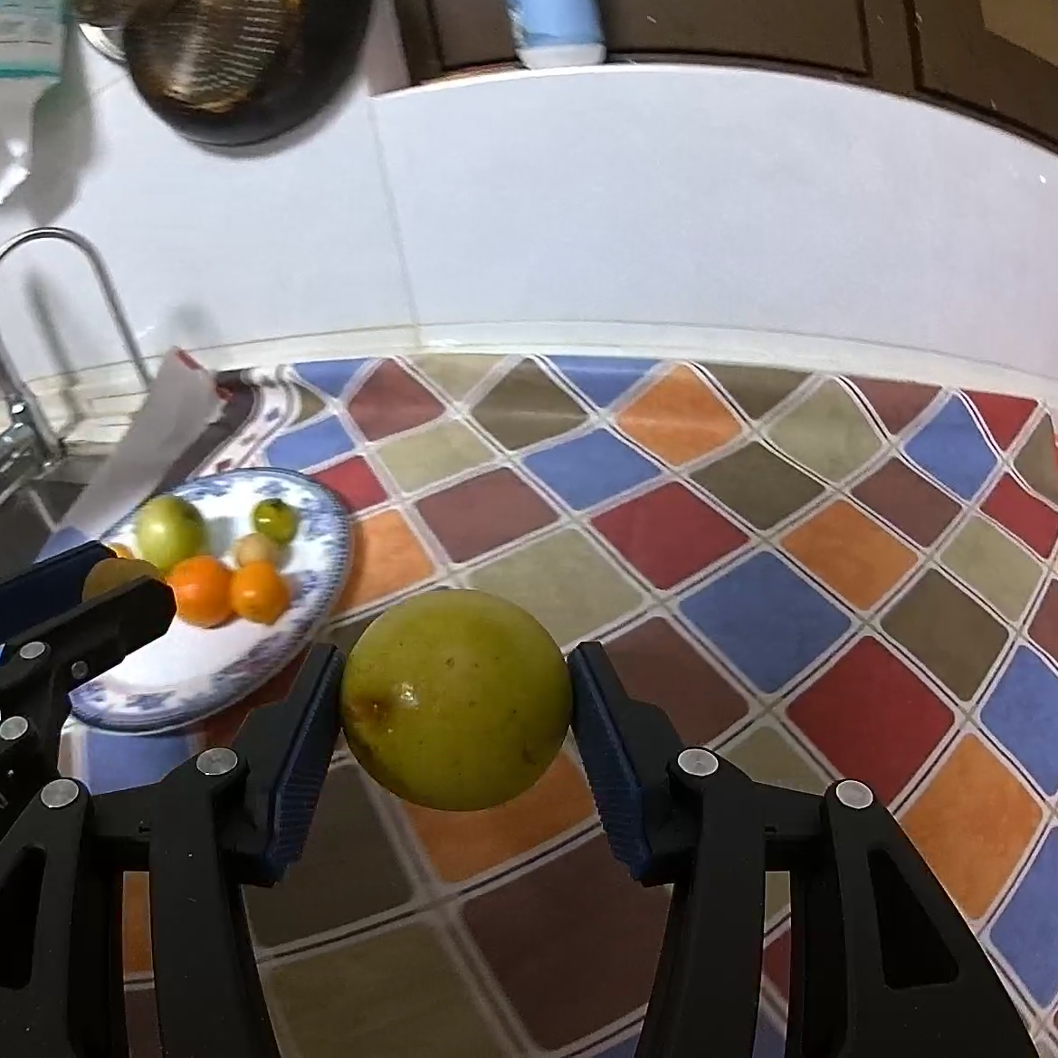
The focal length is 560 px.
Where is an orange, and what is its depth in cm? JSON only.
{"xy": [259, 594], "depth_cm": 27.2}
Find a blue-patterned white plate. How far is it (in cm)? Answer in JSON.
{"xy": [194, 671], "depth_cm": 25.9}
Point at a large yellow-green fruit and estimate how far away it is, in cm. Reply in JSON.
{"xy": [455, 700], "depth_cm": 9.6}
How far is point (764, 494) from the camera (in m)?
0.302
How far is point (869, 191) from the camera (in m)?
0.248
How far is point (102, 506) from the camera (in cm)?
39.5
